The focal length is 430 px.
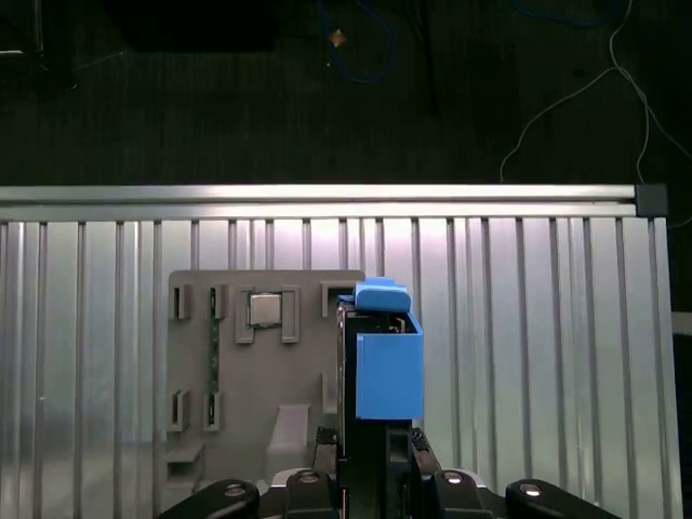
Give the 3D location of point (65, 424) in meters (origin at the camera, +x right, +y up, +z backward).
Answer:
(-0.290, -0.165, -0.437)

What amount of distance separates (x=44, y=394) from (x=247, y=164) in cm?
93.4

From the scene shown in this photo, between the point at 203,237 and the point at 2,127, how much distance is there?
3.972ft

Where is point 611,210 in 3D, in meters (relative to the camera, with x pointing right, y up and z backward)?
(0.305, 0.062, -0.488)

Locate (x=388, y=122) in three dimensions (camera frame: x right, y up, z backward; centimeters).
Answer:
(12.9, 43.4, -130.6)

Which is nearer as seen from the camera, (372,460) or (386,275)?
(372,460)

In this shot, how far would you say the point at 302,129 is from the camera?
4.217ft

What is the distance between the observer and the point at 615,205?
48.9 cm

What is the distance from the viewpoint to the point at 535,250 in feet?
1.575

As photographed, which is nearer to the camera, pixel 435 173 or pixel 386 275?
pixel 386 275

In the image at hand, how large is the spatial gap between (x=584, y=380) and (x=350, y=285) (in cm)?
28.4

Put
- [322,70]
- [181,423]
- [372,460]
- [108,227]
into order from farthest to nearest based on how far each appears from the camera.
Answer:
[322,70] > [108,227] > [181,423] > [372,460]

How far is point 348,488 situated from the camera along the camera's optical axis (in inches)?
4.93

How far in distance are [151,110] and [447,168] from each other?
2.962 ft

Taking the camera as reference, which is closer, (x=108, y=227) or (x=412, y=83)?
(x=108, y=227)

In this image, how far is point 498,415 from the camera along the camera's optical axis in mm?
466

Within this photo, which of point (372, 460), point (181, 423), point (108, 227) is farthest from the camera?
point (108, 227)

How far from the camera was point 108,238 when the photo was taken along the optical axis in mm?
449

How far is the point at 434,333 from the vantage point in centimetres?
46.7

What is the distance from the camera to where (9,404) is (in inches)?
17.11

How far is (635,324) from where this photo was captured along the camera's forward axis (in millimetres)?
481

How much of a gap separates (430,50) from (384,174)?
0.430 meters

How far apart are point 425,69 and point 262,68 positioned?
503mm
